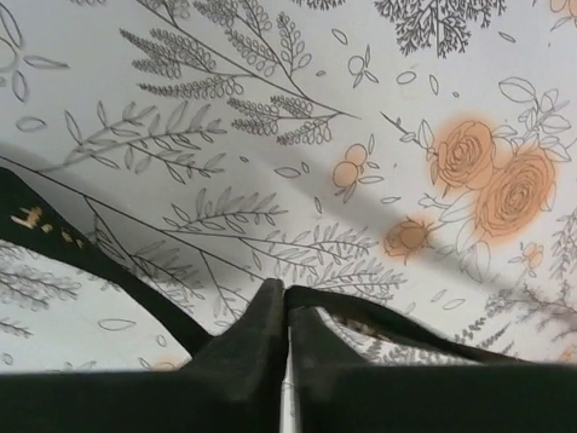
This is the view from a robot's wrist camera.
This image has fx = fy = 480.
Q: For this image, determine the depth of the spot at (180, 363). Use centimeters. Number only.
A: 17.4
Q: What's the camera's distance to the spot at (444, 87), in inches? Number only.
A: 6.6
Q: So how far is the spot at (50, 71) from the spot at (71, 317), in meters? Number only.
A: 0.076
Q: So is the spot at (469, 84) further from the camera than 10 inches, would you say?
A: No.
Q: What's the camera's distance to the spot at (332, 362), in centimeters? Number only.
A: 8.2
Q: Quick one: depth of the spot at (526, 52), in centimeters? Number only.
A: 17.5
